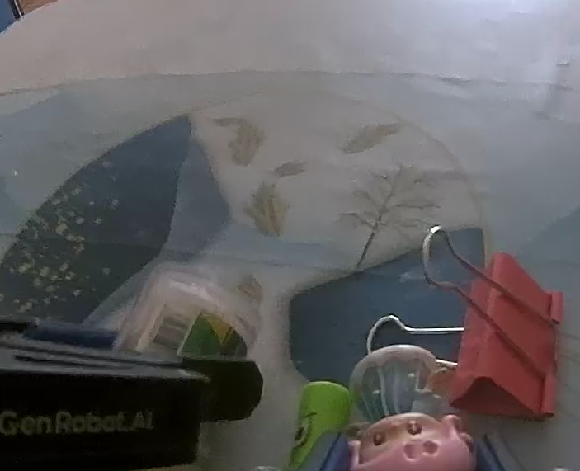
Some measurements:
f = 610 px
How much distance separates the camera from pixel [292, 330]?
The camera is 22.9 cm from pixel [292, 330].
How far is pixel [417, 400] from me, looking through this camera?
Close to 14.9 cm.
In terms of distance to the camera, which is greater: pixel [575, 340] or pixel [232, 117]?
Pixel [232, 117] is the more distant one.
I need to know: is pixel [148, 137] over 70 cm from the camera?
no
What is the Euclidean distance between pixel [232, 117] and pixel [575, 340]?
Approximately 22.1 cm.
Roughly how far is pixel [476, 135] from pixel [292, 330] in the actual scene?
They're about 13.3 cm apart.
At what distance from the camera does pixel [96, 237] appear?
Looks like 29.7 cm.
